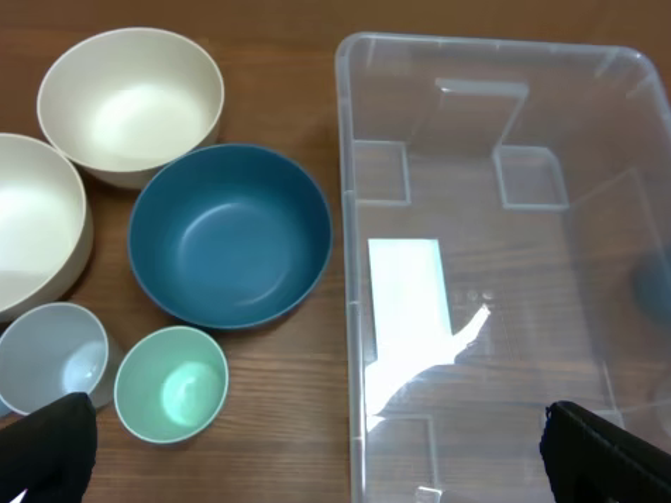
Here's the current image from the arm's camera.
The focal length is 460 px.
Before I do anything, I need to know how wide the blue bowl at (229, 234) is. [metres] 0.168 m.
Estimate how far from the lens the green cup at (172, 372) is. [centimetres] 38.9 cm.
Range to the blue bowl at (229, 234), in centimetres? 44.7 cm.
